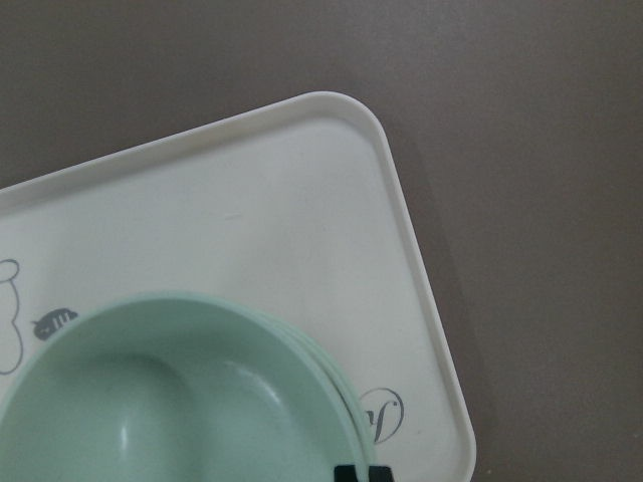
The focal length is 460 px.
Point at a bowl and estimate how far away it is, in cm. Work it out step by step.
Position in the image: (170, 402)
Edge pixels: (15, 390), (347, 390)
Size in the image = 347 - 15 = 332 px
True size: about 14.4 cm
Depth = focal length * true size / size in the image = 460 * 14.4 / 332 = 20.0 cm
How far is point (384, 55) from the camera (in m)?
0.25
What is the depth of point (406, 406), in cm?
24.0
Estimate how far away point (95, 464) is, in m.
0.20
